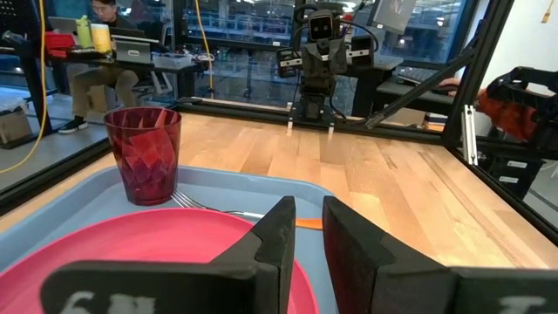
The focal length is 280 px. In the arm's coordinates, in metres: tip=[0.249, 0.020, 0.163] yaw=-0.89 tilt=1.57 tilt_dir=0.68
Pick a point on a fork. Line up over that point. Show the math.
Fork: at (305, 222)
Where the gripper would land: below the image
Error right in the image: about 0.038 m
Error up in the image: about 0.220 m
Image right, in the arm's axes = (cos(yaw), sin(yaw)) = (cos(-0.89), sin(-0.89)) = (0.629, -0.777)
Image up, in the arm's axes = (-sin(yaw), cos(yaw)) = (0.777, 0.629)
Move = error right * image right + error up * image up = 0.038 * (0.629, -0.777) + 0.220 * (0.777, 0.629) = (0.195, 0.109) m
Goal = tip + move = (0.249, 0.020) + (0.195, 0.109) = (0.444, 0.129) m
Length of the move = sqrt(0.195^2 + 0.109^2) = 0.223 m
Lined up to begin with (within 0.02 m)? 0.223 >= 0.02, so no
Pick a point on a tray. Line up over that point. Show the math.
Tray: at (227, 191)
Where the gripper would land: below the image
Error right in the image: about -0.074 m
Error up in the image: about 0.282 m
Image right, in the arm's axes = (cos(yaw), sin(yaw)) = (cos(-0.89), sin(-0.89)) = (0.629, -0.777)
Image up, in the arm's axes = (-sin(yaw), cos(yaw)) = (0.777, 0.629)
Move = error right * image right + error up * image up = -0.074 * (0.629, -0.777) + 0.282 * (0.777, 0.629) = (0.173, 0.235) m
Goal = tip + move = (0.249, 0.020) + (0.173, 0.235) = (0.422, 0.255) m
Length of the move = sqrt(0.173^2 + 0.235^2) = 0.292 m
Lined up to begin with (within 0.02 m)? 0.292 >= 0.02, so no
